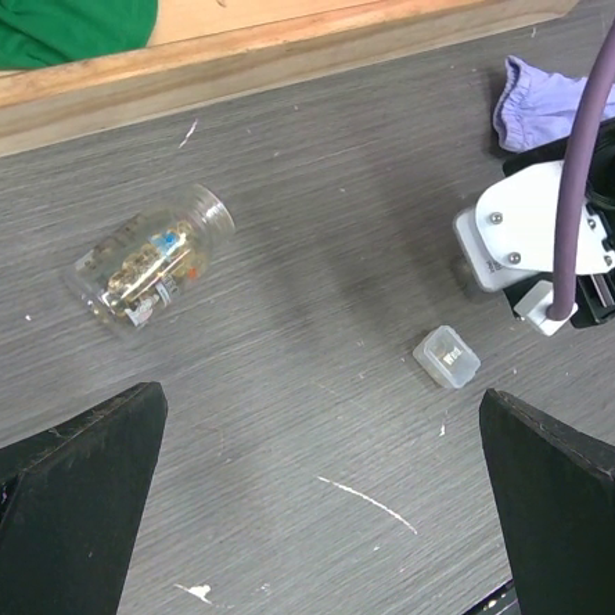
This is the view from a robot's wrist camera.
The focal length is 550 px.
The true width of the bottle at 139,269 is 48 mm.
